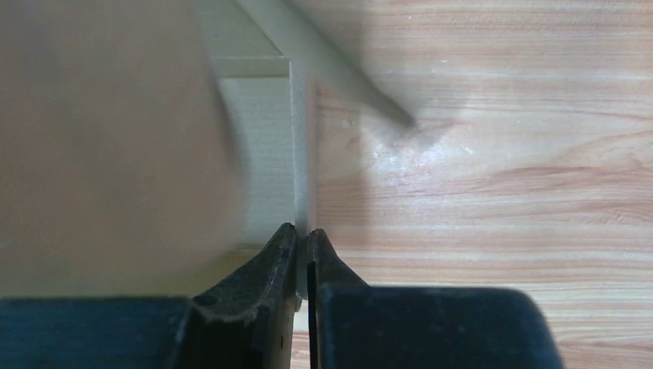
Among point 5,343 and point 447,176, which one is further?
point 447,176

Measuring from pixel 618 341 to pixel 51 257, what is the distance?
0.304 meters

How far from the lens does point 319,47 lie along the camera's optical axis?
167 millimetres

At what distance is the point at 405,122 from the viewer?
0.172 metres

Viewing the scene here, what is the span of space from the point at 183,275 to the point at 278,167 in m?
0.078

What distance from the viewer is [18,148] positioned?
0.185 metres

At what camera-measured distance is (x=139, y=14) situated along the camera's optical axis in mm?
163

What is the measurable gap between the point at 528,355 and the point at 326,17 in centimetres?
16.2

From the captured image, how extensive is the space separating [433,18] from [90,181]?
0.616ft

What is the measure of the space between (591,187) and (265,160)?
0.156m

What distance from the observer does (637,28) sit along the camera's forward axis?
15.5cm

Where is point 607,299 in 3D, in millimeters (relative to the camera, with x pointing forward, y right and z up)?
(184, 142, -58)

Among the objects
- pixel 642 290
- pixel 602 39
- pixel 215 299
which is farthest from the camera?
pixel 642 290

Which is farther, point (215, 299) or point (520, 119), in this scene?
point (520, 119)

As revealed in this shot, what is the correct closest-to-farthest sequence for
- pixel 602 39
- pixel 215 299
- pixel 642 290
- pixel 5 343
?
1. pixel 5 343
2. pixel 215 299
3. pixel 602 39
4. pixel 642 290

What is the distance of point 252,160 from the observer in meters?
0.178

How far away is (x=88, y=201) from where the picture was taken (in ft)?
0.616

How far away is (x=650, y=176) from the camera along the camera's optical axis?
0.552 feet

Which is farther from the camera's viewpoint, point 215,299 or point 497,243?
point 497,243

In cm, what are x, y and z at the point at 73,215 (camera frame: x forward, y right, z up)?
(19.0, -13.7, -1.7)

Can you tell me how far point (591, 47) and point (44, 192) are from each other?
0.276 m

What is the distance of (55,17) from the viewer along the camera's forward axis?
0.553 feet

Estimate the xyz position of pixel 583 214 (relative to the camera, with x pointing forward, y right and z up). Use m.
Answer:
(0.175, 0.123, -0.015)
